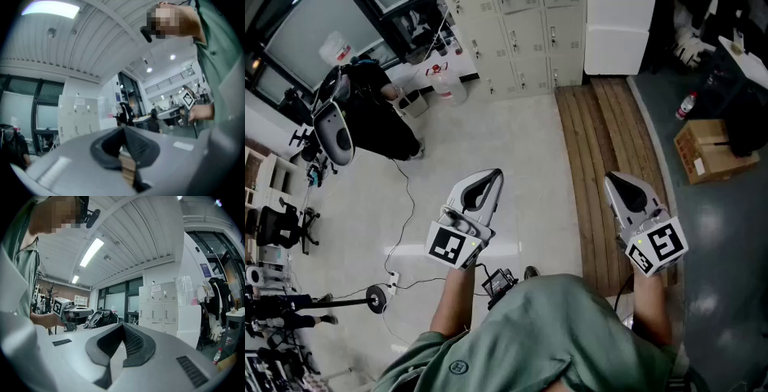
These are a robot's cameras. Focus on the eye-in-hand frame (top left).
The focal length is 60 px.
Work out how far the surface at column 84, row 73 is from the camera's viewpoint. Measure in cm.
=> Somewhere near 174 cm.
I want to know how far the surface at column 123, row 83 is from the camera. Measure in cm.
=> 432 cm, roughly.
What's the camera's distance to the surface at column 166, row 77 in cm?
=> It's 522 cm away.
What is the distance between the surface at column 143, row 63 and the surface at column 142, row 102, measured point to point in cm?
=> I get 367 cm.
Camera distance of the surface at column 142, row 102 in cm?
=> It's 554 cm away.
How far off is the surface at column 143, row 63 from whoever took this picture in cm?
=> It's 468 cm away.
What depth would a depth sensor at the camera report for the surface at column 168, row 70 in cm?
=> Around 502 cm.
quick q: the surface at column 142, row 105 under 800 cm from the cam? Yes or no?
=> Yes.
